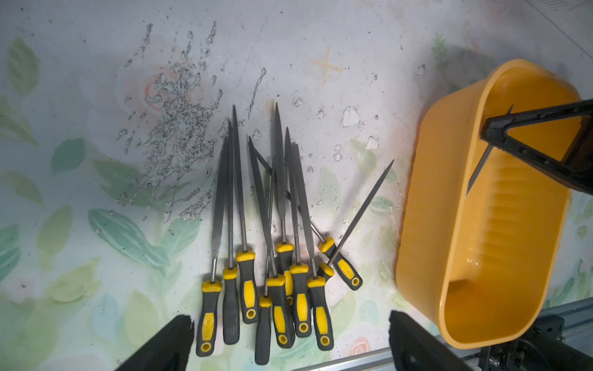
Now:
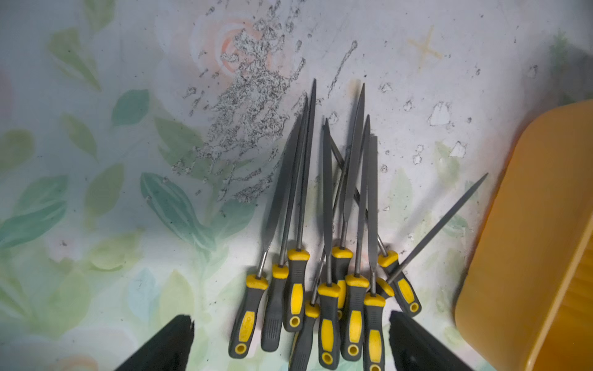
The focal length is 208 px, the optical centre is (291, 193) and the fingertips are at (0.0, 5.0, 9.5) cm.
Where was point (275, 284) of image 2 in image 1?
[227, 285]
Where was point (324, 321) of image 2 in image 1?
[275, 308]
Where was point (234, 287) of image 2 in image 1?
[193, 294]
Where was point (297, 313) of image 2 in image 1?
[251, 306]
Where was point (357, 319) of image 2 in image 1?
[303, 300]
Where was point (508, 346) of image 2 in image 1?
[427, 296]
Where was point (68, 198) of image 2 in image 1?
[21, 244]
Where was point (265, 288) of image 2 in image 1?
[219, 290]
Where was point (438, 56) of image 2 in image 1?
[338, 70]
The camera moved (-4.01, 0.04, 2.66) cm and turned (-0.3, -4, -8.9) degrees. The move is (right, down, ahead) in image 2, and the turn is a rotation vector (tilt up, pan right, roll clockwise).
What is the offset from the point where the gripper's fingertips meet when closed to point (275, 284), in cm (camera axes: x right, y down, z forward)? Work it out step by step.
Same point in image 1: (227, 285)
Lens distortion: small
Without the rotation = (227, 285) rotated by (0.3, 4, 8.9) degrees = (230, 272)
Shift in x = 230 - 275 = -45 px
Pixels from centre = 230 - 291 = -61 px
Depth = (focal length * move right - pixels from centre * move ahead) / shift = (208 * (-4.01) - (-61) * 2.66) / (-45) = (-834.08 - (-162.26)) / (-45) = -671.82 / (-45) = 14.9 cm
Right of the camera ~ -1.1 cm
Down from the camera ~ 6.1 cm
Offset = (right, down, depth) - fingertips = (-1.1, 6.1, 14.9) - (0.0, 5.0, 9.5) = (-1.1, 1.1, 5.4) cm
Would the fingertips close on that exact spot? no
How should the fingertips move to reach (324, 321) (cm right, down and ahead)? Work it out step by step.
Same point in image 1: (275, 308)
Lens distortion: small
Without the rotation = (275, 308) rotated by (0.3, 4, 8.9) degrees = (272, 303)
Shift in x = 272 - 324 = -52 px
Pixels from centre = 272 - 291 = -19 px
Depth = (focal length * move right - pixels from centre * move ahead) / shift = (208 * (-4.01) - (-19) * 2.66) / (-52) = (-834.08 - (-50.54)) / (-52) = -783.54 / (-52) = 15.1 cm
Right of the camera ~ 2.4 cm
Down from the camera ~ 8.6 cm
Offset = (right, down, depth) - fingertips = (2.4, 8.6, 15.1) - (0.0, 5.0, 9.5) = (2.4, 3.6, 5.6) cm
Would the fingertips close on that exact spot? no
